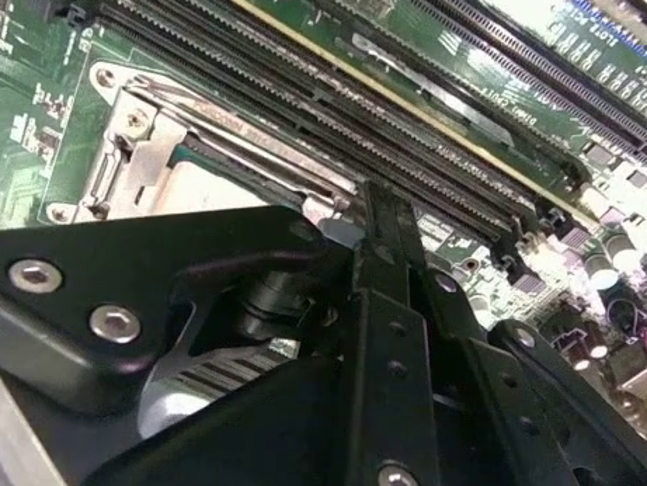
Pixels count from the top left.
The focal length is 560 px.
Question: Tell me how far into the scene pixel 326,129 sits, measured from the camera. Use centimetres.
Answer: It's 16.2 centimetres away.

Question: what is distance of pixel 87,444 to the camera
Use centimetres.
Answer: The camera is 6.7 centimetres from pixel 87,444.

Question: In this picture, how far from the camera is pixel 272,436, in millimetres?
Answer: 70 millimetres from the camera.

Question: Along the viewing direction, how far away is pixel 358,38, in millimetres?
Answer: About 146 millimetres.

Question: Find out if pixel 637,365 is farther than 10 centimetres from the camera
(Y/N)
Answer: Y

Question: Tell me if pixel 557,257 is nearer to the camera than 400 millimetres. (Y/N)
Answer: Y

